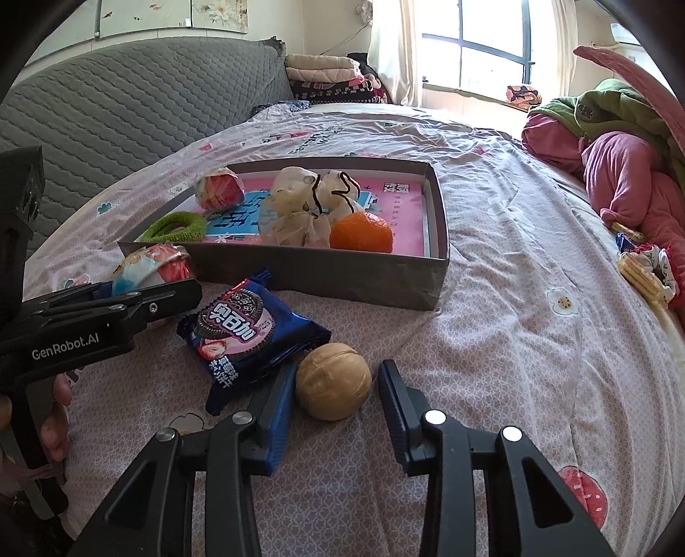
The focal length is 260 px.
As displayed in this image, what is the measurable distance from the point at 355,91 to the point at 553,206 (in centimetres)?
175.4

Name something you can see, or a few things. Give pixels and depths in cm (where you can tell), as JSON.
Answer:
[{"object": "blue cookie packet", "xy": [244, 328], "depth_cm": 12.0}, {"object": "walnut", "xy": [333, 380], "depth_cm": 9.8}, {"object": "grey quilted headboard", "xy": [129, 107]}, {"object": "small snack pack", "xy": [647, 274]}]

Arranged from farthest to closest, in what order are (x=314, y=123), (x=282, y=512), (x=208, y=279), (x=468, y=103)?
1. (x=468, y=103)
2. (x=314, y=123)
3. (x=208, y=279)
4. (x=282, y=512)

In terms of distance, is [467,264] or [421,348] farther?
[467,264]

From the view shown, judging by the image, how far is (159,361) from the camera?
0.135m

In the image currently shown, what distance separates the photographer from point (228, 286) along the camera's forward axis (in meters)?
0.183

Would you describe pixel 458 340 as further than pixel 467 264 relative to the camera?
No

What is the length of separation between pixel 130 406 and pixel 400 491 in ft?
0.517

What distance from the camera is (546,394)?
0.106 metres

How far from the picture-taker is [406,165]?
0.299 metres

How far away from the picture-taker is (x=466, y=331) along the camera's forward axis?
14.2 cm

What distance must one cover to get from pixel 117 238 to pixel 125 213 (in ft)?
0.250

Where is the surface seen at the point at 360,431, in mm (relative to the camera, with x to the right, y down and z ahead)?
(9, 58, 106)

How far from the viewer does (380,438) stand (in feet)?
0.337

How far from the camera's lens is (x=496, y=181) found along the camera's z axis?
0.336m

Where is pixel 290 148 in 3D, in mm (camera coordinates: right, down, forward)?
(-103, -311, 468)

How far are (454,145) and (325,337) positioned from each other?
0.584 metres

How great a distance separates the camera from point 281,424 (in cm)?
7.8
